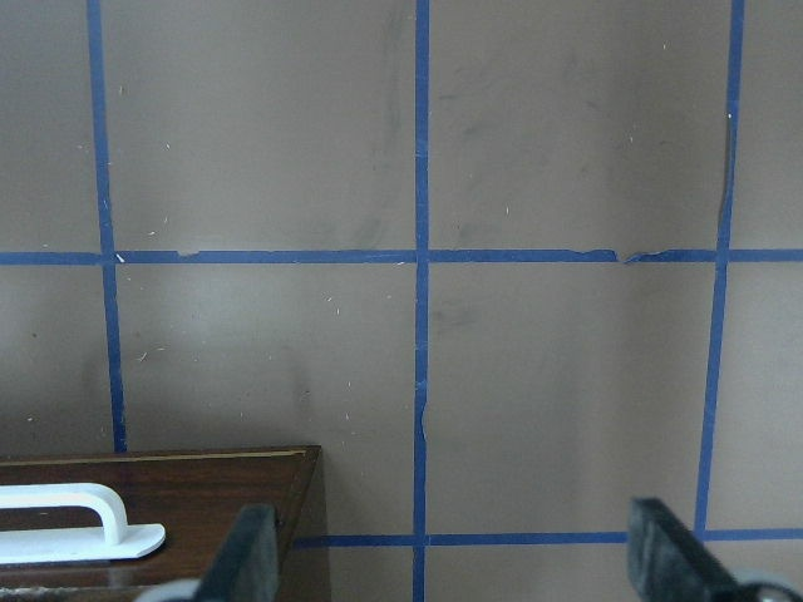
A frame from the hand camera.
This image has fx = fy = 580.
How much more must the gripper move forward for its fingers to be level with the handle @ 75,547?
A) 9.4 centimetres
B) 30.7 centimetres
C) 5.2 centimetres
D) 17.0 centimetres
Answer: D
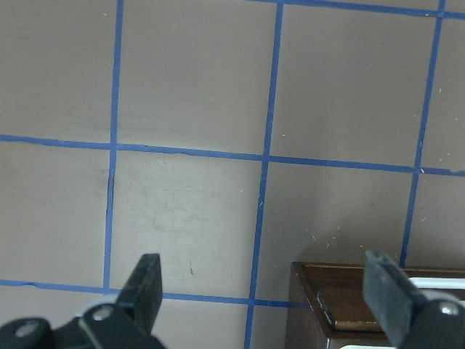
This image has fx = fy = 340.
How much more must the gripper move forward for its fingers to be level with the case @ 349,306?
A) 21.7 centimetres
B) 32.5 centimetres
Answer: A
